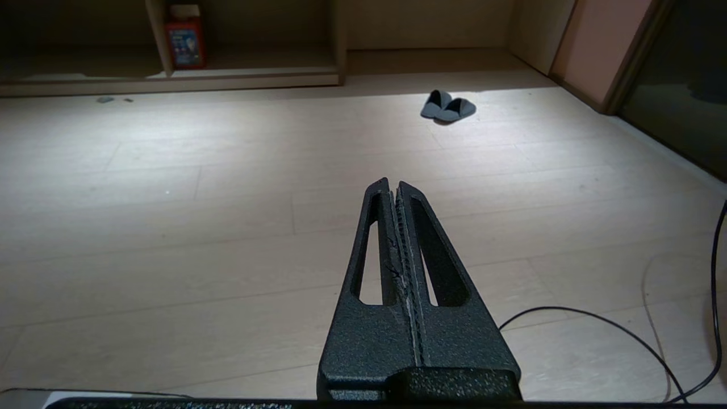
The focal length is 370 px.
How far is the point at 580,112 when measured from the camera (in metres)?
1.75

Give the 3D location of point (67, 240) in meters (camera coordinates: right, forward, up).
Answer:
(-0.806, 0.982, -0.096)

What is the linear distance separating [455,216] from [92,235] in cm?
104.1

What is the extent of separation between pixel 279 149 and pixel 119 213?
55.9 centimetres

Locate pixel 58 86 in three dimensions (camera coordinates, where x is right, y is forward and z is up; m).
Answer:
(-1.356, 1.601, 0.523)

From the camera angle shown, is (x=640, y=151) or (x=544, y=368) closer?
(x=544, y=368)

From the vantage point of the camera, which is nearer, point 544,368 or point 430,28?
point 544,368

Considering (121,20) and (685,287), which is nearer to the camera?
(685,287)

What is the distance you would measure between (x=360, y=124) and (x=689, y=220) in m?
1.20

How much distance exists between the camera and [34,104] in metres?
1.56

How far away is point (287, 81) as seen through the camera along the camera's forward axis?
180.2 centimetres

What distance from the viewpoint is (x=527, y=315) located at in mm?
872

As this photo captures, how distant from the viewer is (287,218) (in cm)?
109.1

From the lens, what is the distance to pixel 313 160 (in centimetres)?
133.5

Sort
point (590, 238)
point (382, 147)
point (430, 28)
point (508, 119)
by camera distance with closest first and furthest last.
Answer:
1. point (590, 238)
2. point (382, 147)
3. point (508, 119)
4. point (430, 28)

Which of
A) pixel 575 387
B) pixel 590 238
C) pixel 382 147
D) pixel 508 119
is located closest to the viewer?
pixel 575 387

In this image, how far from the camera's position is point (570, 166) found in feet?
4.55

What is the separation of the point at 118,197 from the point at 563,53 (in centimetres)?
217.1

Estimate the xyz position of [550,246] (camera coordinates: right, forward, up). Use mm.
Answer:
(534, 1054, -118)

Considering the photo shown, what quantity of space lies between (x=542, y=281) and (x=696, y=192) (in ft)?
2.66

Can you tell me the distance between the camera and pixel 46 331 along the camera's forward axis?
779 mm

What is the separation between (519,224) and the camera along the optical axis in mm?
1123

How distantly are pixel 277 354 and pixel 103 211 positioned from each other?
0.73 meters
